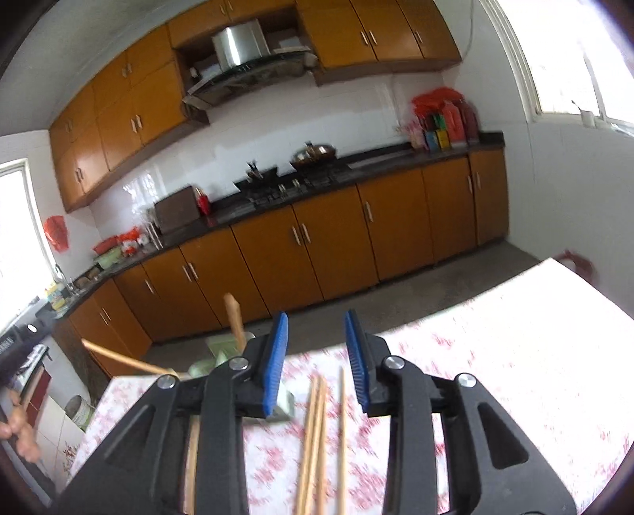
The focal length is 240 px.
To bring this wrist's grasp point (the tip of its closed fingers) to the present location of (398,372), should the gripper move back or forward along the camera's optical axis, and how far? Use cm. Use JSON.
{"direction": "back", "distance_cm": 5.6}

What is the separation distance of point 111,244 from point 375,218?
2.178 metres

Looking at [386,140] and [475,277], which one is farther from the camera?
[386,140]

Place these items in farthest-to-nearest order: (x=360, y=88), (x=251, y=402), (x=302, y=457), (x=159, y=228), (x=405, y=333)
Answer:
(x=159, y=228) > (x=360, y=88) > (x=405, y=333) > (x=302, y=457) > (x=251, y=402)

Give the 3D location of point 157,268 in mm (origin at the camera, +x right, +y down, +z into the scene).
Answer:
(-1050, 66, 1374)

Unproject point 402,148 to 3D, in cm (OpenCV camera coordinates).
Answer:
(68.5, -86.6, 170.0)

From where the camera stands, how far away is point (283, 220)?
4.347 feet

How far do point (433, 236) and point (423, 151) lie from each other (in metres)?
0.634

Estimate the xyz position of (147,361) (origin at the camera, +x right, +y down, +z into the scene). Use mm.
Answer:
(-1315, 810, 1447)

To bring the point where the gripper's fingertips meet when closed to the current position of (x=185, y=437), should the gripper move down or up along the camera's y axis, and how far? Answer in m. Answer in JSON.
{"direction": "down", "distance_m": 0.024}

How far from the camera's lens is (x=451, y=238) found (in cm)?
143.8

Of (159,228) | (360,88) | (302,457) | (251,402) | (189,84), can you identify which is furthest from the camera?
(159,228)

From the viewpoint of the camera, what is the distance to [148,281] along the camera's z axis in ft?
4.613

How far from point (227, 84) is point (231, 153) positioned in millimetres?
583

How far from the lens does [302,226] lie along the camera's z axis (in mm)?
1346

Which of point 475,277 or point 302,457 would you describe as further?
point 475,277

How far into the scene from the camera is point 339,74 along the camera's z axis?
1.307 metres

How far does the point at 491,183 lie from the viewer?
50.60 inches

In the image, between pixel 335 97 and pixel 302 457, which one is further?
pixel 335 97

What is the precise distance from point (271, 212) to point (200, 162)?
911 millimetres

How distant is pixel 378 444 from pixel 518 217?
5.995ft

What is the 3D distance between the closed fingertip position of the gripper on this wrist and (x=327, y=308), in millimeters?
1461

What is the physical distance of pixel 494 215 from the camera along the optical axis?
4.532ft

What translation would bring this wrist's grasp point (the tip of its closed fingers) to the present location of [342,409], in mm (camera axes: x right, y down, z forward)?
(36, 178, 169)

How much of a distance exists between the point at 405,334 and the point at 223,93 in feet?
5.708

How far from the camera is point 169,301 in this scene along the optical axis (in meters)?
1.479

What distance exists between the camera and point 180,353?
1502 mm
